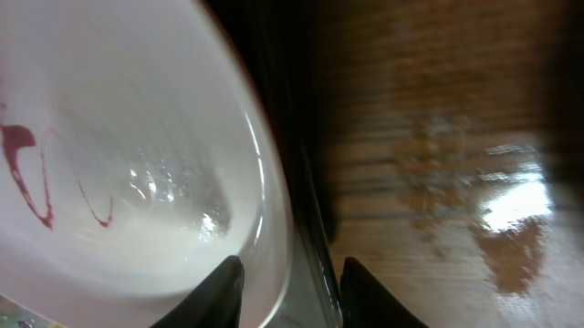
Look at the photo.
Quick one: depth of the spot at (98, 76) (cm)?
9.7 centimeters
I want the one farther from the camera, the spot at (16, 74) or the spot at (489, 83).
The spot at (16, 74)
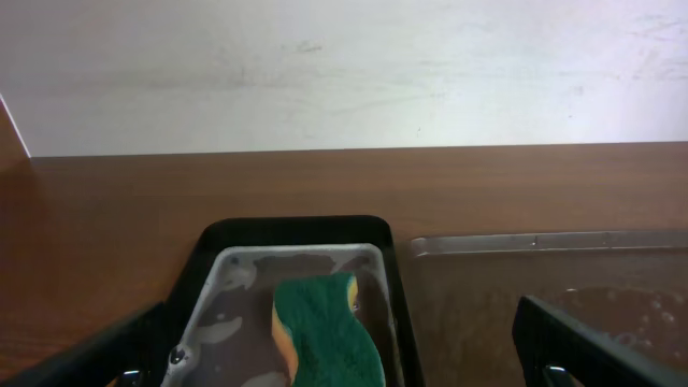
Quick one: depth of the spot at (432, 137) (cm)?
62.3 centimeters
I want the one farther from the camera, the spot at (599, 204) or the spot at (298, 26).
The spot at (298, 26)
